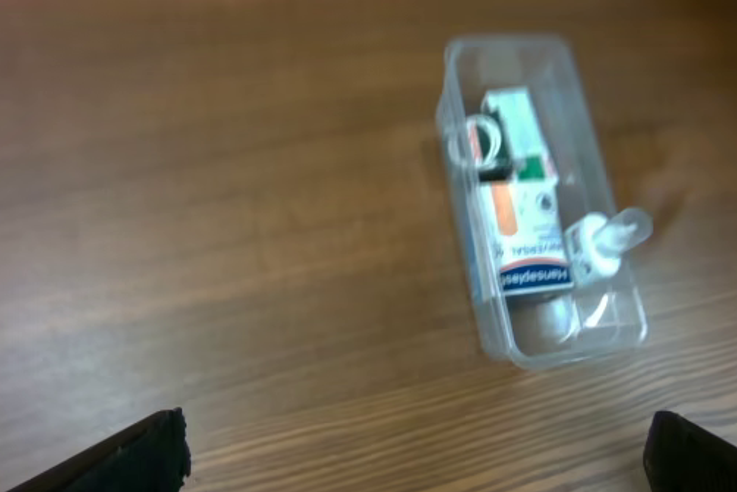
Only counting the approach direction, the container at (560,328) is forward of the fingertip plane by 0.348 m.
To center on the container at (560,328), the arm must translate right.
